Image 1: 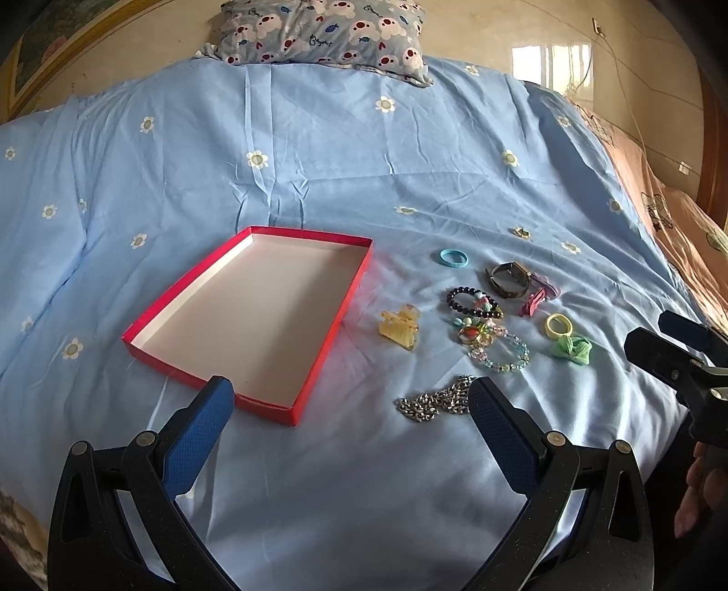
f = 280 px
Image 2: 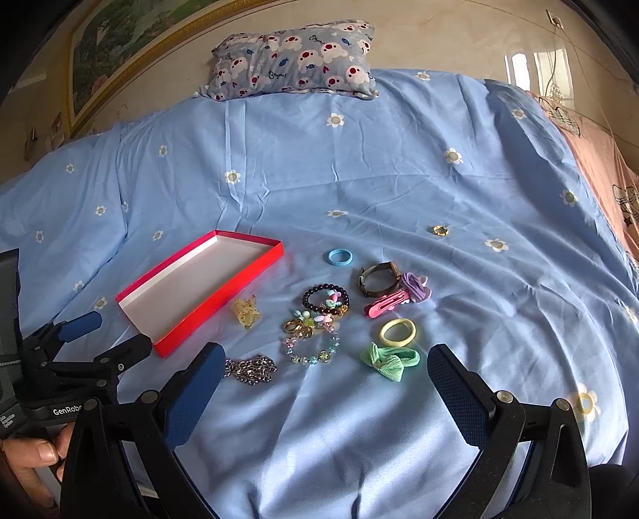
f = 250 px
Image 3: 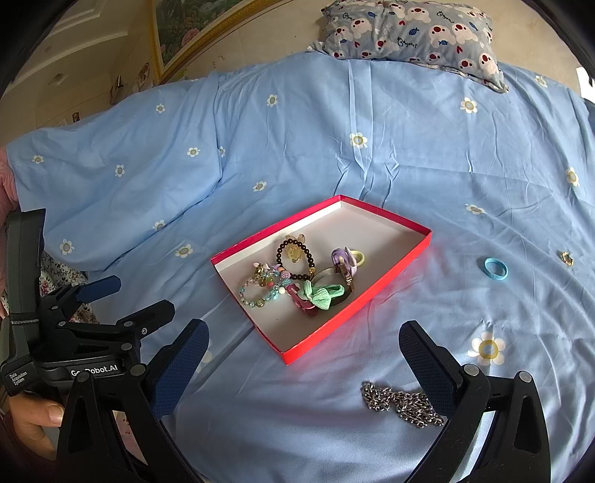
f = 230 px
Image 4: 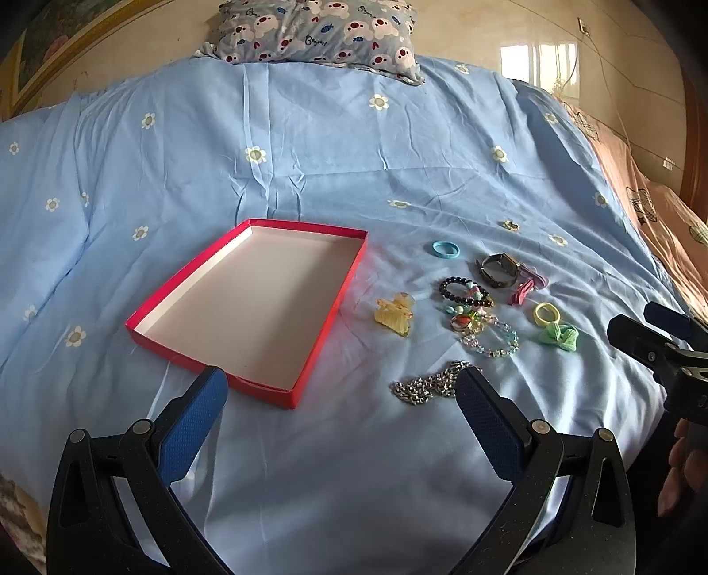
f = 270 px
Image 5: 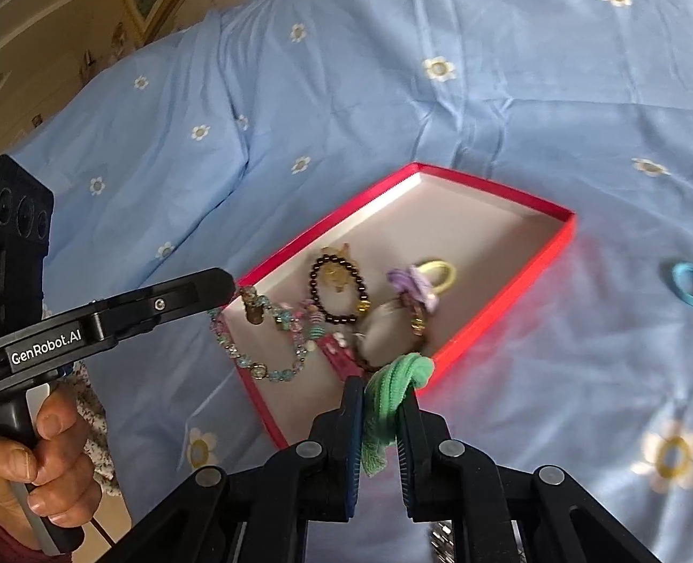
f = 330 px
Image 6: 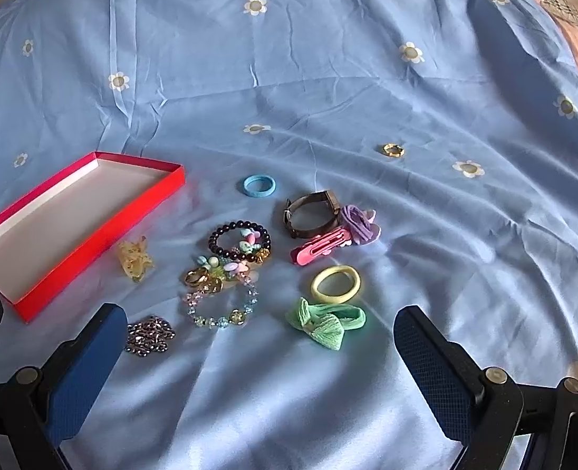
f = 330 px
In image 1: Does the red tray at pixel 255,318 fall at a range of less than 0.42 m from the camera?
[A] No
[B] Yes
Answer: B
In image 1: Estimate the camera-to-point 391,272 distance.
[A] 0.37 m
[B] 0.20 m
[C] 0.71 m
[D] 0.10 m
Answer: A
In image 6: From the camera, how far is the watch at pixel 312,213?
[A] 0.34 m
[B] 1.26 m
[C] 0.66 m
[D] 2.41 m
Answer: A
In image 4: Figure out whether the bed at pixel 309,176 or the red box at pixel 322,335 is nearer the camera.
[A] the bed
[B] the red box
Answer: B
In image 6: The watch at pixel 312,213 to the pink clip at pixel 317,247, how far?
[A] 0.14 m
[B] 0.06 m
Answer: B
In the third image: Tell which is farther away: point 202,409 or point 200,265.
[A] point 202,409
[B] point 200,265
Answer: B
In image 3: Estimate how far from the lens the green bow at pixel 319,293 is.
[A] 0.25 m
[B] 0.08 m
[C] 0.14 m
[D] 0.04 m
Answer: A
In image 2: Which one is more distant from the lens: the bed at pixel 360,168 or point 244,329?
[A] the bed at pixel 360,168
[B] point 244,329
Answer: A
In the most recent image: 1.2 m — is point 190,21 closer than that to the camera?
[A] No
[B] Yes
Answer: B
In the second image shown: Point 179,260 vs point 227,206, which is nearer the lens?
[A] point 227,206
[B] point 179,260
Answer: B
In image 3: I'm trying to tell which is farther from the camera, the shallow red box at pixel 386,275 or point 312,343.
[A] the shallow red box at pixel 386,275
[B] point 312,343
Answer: A
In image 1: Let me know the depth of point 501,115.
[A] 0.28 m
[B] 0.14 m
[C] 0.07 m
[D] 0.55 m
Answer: D
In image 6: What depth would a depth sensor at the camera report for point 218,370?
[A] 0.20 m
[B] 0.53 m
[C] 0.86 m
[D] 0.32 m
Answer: A
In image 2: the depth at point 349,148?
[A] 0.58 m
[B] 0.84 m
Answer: A
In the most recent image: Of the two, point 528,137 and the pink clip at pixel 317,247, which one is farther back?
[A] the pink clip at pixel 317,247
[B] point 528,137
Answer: B
